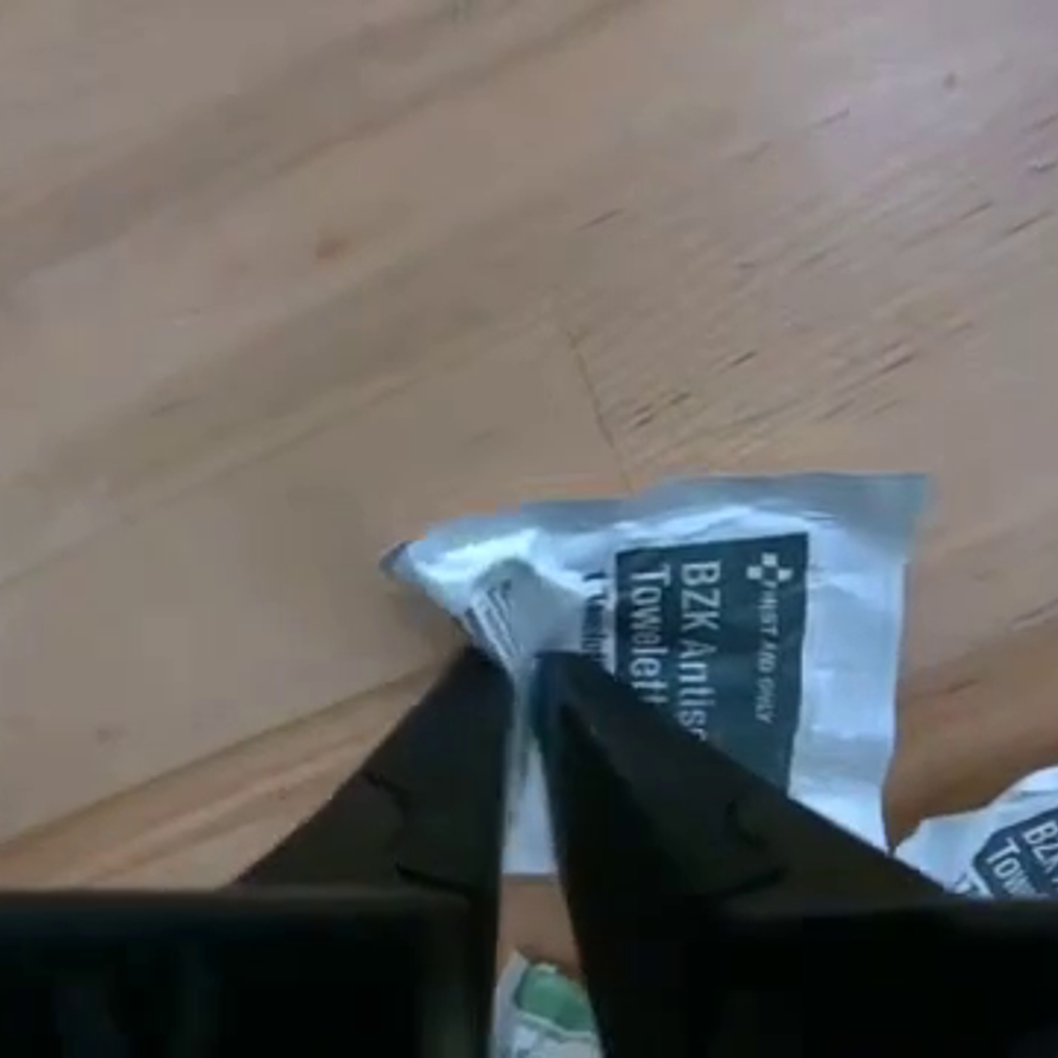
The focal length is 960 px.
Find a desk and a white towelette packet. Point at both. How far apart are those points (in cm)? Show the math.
Desk: at (16, 383), depth ≈ 8.8 cm
White towelette packet: at (750, 662), depth ≈ 9.7 cm
Offset across the image ≈ 7.6 cm
Depth offset = 9.7 - 8.8 = 0.9 cm
Total distance = sqrt(offset across the image^2 + depth offset^2) = sqrt(7.6^2 + 0.9^2) = 7.7 cm
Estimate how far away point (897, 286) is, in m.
0.082
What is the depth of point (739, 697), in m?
0.099
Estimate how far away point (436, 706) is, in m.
0.087
